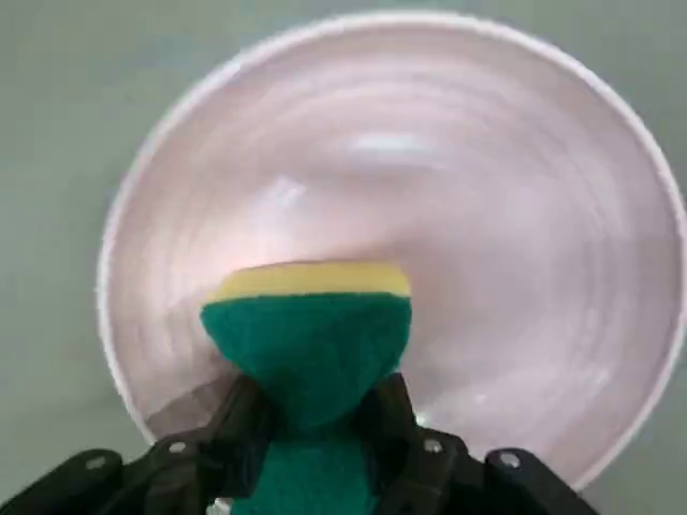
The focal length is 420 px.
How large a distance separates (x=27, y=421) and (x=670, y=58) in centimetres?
29.0

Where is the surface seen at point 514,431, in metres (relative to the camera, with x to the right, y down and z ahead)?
(0.070, 0.071, 0.172)

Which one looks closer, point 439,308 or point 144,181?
point 144,181

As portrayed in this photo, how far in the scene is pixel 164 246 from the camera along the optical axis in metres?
0.15

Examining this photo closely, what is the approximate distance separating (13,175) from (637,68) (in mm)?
223

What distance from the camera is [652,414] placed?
18.1 cm

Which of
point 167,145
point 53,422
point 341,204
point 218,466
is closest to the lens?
point 218,466

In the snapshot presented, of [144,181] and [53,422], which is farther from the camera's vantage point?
[53,422]

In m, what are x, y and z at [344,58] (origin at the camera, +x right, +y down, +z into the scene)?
(-0.001, -0.060, 0.123)

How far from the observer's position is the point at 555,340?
0.534ft

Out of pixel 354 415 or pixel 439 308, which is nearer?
pixel 354 415

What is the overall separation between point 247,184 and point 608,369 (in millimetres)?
151

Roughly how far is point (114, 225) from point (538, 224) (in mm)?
144

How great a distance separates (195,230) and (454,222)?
0.307 ft

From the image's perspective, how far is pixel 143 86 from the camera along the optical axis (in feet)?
0.46

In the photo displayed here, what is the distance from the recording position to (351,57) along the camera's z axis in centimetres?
12.3

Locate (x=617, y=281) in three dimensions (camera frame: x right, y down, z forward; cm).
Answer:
(9.7, 0.7, 14.8)

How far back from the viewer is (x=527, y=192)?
5.77 inches

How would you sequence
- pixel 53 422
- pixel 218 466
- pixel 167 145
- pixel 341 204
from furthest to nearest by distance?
pixel 53 422, pixel 341 204, pixel 167 145, pixel 218 466

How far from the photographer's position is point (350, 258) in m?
0.16

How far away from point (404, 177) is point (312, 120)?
37 millimetres

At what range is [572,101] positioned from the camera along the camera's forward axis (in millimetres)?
123

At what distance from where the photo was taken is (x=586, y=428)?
0.16 metres
